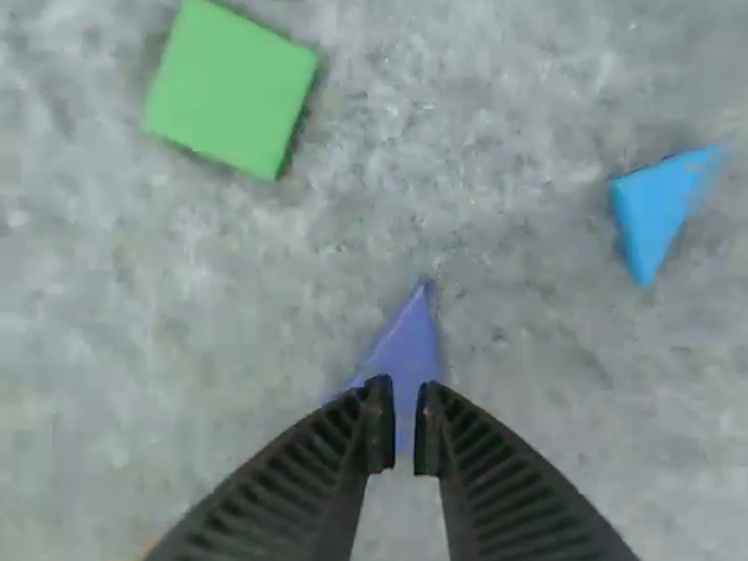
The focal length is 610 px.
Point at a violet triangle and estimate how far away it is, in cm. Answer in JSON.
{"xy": [411, 339], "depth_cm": 18.5}
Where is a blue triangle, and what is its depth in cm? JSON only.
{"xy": [659, 208], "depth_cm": 18.6}
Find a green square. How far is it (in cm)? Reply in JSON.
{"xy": [230, 86], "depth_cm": 15.7}
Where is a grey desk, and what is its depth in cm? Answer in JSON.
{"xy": [122, 328], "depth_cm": 17.3}
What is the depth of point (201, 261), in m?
0.17
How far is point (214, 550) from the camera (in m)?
0.08
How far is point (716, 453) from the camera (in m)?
0.22
